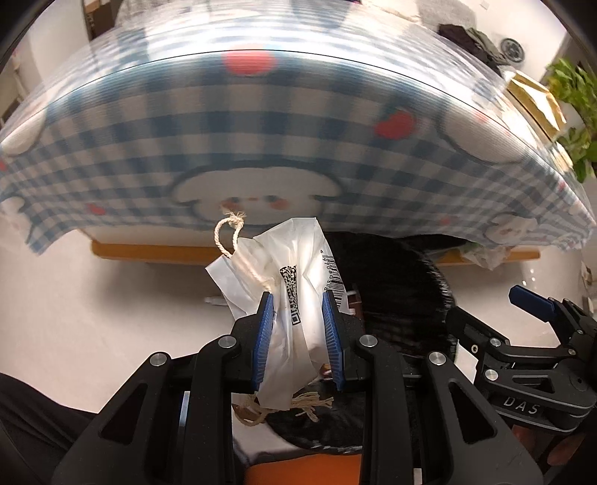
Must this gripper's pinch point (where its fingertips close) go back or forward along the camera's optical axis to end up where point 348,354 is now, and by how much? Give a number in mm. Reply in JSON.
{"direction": "back", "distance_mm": 60}

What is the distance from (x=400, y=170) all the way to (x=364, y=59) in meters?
0.077

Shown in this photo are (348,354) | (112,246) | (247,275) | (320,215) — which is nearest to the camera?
(348,354)

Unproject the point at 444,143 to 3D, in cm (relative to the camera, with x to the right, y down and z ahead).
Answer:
(8.9, -6.1, 10.7)

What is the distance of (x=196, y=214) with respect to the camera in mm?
180

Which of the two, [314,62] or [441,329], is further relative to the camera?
[441,329]

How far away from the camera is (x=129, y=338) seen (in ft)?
1.306

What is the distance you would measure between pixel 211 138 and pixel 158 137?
3.2cm

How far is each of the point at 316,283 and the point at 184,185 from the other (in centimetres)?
11.0

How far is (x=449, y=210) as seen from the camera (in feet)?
0.600

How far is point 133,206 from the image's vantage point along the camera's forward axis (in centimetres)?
15.9

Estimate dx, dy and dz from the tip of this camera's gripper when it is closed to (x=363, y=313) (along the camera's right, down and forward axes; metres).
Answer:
(0.130, 0.099, 0.288)

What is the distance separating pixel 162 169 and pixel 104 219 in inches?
5.00

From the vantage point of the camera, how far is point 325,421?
0.221 m

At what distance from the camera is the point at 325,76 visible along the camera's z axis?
0.258 ft

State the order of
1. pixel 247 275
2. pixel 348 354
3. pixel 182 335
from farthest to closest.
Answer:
pixel 182 335 → pixel 247 275 → pixel 348 354

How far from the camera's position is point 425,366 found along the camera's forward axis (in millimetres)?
61

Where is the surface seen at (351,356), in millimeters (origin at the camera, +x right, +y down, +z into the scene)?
(19, 38, 70)

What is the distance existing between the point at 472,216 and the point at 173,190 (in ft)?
0.949

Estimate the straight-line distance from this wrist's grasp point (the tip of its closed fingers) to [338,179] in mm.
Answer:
84

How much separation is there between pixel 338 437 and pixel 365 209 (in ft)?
0.816

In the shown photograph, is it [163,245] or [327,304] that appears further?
[163,245]

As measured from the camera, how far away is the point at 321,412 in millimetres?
241

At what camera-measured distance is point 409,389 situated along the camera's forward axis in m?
0.062

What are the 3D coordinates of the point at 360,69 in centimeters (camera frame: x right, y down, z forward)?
(2.9, -7.8, 7.7)

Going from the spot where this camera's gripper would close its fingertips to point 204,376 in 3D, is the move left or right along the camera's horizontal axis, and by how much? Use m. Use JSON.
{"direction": "left", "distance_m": 0.027}

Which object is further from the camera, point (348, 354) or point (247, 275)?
point (247, 275)
